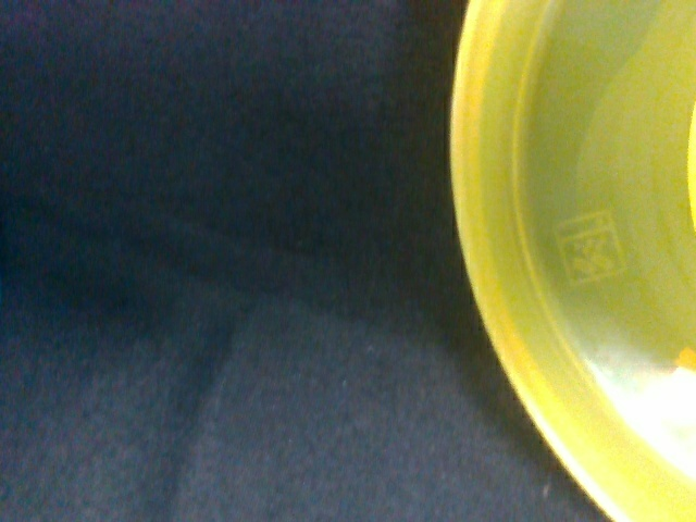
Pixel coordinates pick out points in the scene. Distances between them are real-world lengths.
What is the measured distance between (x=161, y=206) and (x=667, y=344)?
0.107 meters

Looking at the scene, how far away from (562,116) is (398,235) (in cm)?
4.1

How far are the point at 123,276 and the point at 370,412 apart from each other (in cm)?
5.9

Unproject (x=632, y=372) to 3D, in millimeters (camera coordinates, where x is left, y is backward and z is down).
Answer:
(-57, -135, 22)

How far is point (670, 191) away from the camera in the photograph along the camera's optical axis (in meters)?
0.135

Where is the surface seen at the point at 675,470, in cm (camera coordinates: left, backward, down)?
(-6.4, -13.1, 4.1)

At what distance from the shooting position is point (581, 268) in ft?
0.443

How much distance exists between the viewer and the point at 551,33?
13.5 centimetres

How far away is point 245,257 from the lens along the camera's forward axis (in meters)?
0.138

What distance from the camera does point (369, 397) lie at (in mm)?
138

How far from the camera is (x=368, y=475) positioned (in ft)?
0.452

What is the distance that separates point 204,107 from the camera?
138 millimetres

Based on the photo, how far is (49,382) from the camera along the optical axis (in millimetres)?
139

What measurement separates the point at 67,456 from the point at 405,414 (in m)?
0.071

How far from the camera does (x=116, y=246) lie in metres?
0.139

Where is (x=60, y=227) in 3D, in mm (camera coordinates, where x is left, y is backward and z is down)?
(60, -139, -7)

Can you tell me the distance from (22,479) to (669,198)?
145 millimetres
